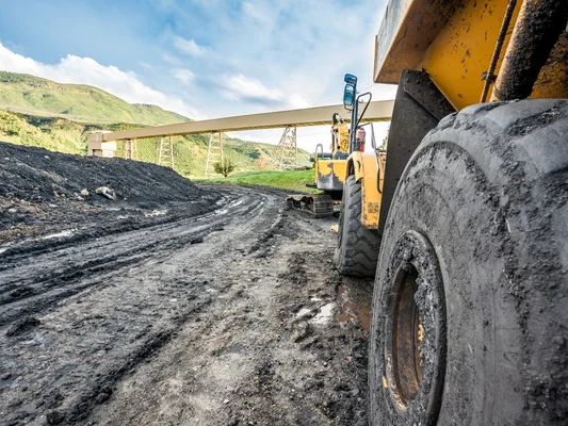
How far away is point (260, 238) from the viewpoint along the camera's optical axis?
19.1 feet

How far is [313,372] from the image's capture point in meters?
1.94

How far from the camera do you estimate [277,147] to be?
29.2 meters

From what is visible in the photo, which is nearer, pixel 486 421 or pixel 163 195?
pixel 486 421

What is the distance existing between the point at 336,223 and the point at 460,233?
23.6 ft

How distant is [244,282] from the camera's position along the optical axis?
11.4 feet

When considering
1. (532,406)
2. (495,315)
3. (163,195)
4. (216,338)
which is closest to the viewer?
(532,406)

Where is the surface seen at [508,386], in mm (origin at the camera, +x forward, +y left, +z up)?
(600, -426, -328)

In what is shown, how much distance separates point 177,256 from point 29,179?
6.02 metres

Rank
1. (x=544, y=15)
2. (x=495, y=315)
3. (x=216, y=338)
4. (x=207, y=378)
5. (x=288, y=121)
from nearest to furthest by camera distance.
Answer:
(x=495, y=315) < (x=544, y=15) < (x=207, y=378) < (x=216, y=338) < (x=288, y=121)

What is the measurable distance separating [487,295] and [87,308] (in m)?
3.03

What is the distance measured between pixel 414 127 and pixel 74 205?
27.2 ft

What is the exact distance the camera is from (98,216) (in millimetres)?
7307

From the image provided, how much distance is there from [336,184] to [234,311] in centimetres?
573

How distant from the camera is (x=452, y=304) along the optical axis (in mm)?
824

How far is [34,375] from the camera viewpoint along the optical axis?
1.86 m

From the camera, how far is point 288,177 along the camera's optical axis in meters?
23.1

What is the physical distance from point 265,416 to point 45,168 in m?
10.4

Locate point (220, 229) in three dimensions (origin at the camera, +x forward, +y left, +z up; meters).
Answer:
(6.68, 1.35, -0.35)

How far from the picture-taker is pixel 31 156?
960cm

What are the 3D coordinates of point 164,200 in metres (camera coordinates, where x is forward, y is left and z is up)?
(11.11, 4.18, 0.43)

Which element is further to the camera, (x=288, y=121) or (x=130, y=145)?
(x=130, y=145)
